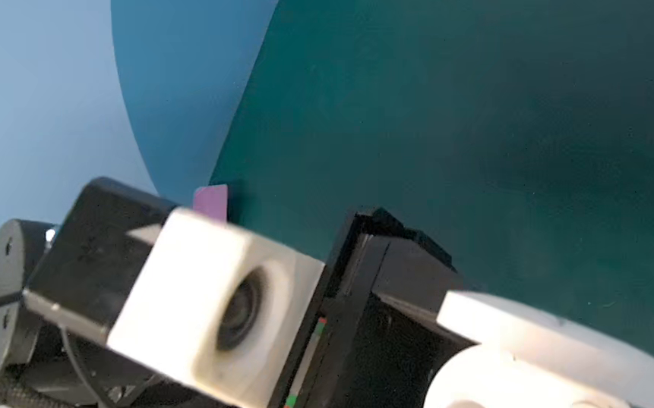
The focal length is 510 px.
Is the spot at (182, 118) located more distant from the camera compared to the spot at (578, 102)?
Yes.
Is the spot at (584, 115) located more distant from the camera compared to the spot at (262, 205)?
No.
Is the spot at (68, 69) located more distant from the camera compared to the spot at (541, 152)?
Yes.
